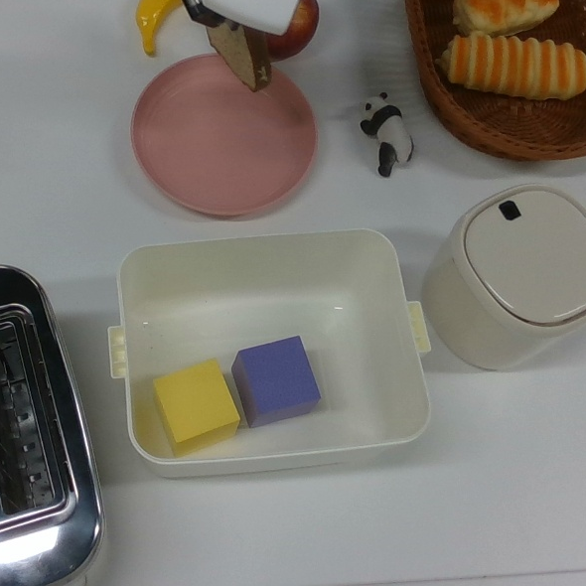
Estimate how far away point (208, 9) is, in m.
0.737
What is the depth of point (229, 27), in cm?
81.6
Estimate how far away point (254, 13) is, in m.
0.613
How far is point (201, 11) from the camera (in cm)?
72.9
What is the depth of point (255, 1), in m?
0.611
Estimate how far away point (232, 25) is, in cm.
80.5
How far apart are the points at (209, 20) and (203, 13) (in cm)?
2.6
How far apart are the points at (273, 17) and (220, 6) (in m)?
0.037
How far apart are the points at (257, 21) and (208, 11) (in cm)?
13.0
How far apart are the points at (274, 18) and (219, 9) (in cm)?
3.9
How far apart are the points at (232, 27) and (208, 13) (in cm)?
7.9
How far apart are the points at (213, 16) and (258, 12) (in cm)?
14.4
